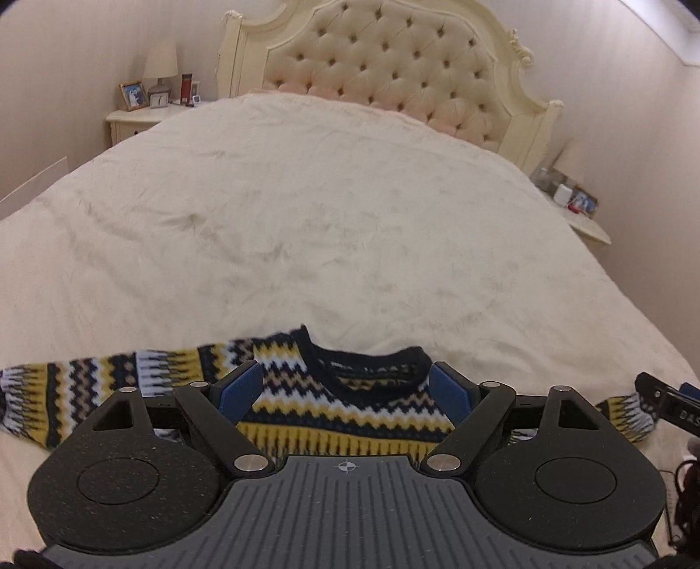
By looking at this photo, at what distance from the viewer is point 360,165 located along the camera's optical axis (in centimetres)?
94.5

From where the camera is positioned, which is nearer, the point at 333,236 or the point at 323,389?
the point at 323,389

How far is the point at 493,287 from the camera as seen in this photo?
63.6cm

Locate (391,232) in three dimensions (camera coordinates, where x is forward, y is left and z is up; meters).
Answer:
(0.706, -0.098, 0.138)

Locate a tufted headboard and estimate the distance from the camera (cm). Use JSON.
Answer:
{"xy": [385, 73], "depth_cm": 122.9}

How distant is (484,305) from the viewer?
1.923 ft

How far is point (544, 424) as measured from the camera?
0.227 ft

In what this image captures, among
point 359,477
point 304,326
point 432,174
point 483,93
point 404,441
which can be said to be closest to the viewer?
point 359,477

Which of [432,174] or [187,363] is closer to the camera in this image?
[187,363]

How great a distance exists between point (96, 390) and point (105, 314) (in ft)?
0.443

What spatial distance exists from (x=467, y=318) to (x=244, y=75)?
5.095 feet

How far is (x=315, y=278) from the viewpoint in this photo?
1.796ft

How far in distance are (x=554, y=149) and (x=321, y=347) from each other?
5.338 feet

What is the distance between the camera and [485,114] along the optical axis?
1267mm

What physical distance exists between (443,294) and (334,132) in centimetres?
80.8

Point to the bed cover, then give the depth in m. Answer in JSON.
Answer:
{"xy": [333, 228], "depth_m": 0.669}

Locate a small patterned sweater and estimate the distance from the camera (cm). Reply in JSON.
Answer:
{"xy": [345, 402], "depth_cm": 39.6}

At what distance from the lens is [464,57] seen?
111.4 centimetres

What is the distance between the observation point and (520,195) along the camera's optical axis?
1.065m

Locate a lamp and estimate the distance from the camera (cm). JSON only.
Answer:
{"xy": [161, 66], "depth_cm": 123.2}

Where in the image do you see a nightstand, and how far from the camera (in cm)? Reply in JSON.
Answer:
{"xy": [139, 118], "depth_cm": 124.1}

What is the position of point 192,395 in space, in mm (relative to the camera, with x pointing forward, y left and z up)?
(88, 47, -31)
